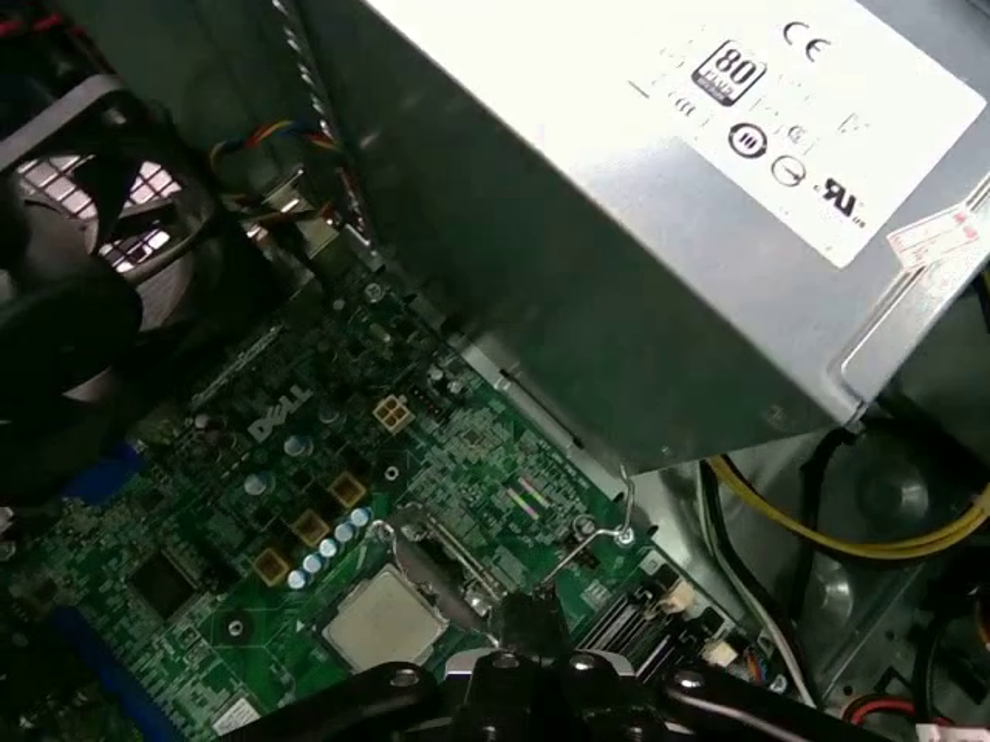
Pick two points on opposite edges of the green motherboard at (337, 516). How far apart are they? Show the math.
Actual span ≈ 15.9 cm
Opposite edges: (154, 703), (478, 375)
Apparent span = √((478 − 154)² + (703 − 375)²) = 461 px
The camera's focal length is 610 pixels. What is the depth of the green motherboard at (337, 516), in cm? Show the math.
Depth = focal length × actual span ÷ apparent span = 610 × 15.9 ÷ 461 = 21.0 cm
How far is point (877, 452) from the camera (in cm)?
24.4
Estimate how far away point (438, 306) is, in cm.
24.2
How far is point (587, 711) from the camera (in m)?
0.093
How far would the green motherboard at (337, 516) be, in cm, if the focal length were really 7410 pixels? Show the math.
Depth = focal length × actual span ÷ apparent span = 7410 × 15.9 ÷ 461 = 255.6 cm
